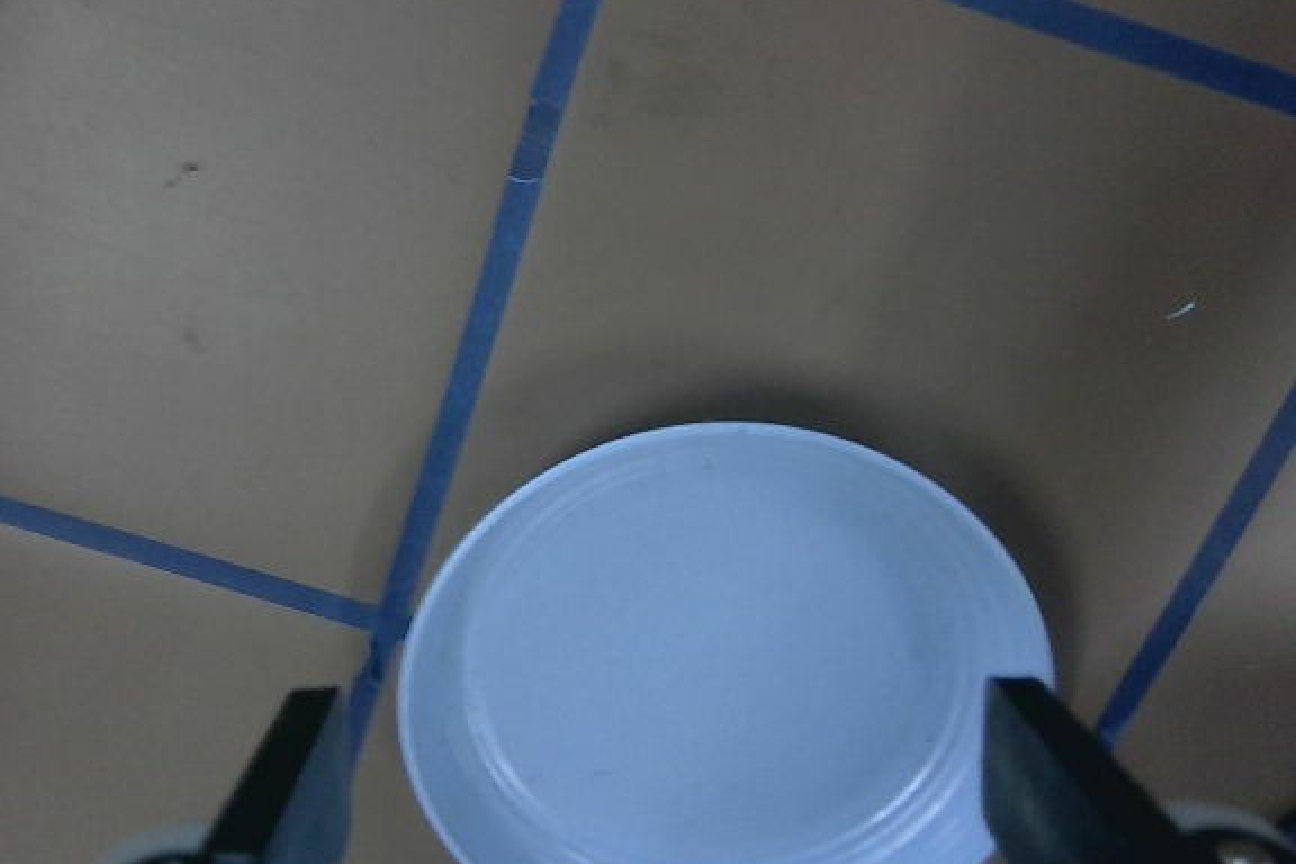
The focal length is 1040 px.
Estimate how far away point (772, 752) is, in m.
0.349
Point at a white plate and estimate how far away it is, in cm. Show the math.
Location: (714, 649)
Edge pixels: (408, 645), (1047, 645)
Apparent size = 1047 - 408 = 639 px
Physical size ≈ 19.7 cm
Distance = focal length · physical size / apparent size = 1040 · 19.7 / 639 = 32.1 cm
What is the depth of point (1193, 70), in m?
0.278
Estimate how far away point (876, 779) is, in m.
0.350
